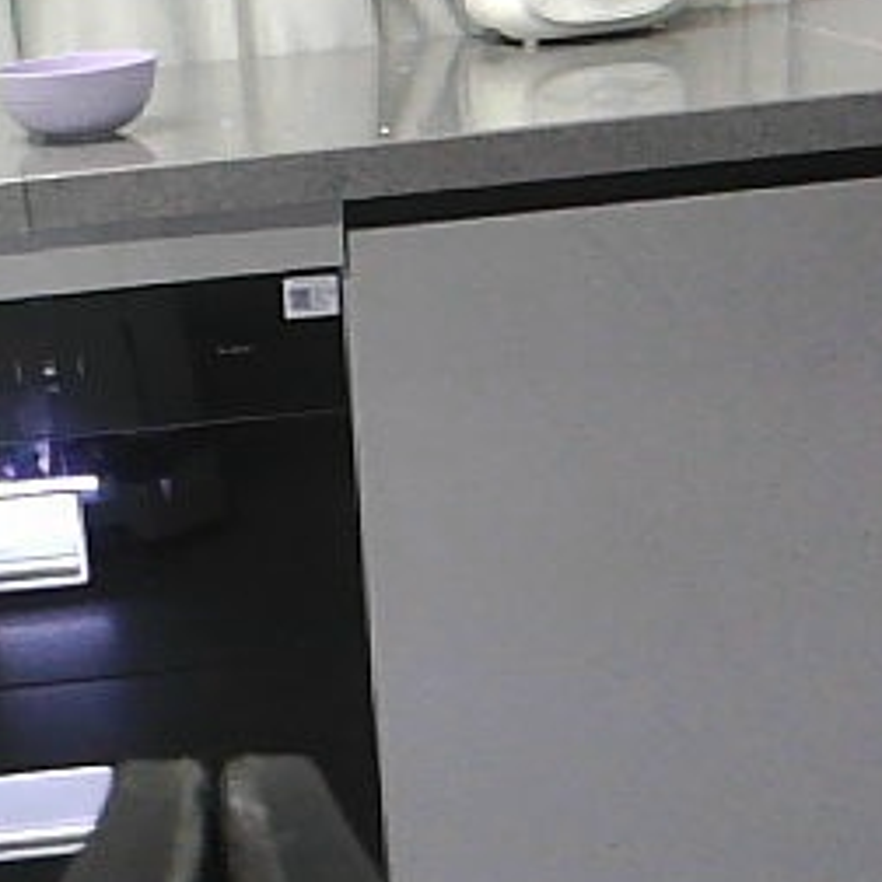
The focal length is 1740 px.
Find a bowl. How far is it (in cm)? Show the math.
Position in the image: (68, 96)
Edge pixels: (1, 94), (148, 94)
Apparent size = 148 − 1 = 147 px
Real size ≈ 11.6 cm
Distance = focal length × real size ÷ apparent size = 1740 × 11.6 ÷ 147 = 137.3 cm
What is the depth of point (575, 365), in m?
1.304
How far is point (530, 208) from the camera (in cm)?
126.3
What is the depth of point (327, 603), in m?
1.379
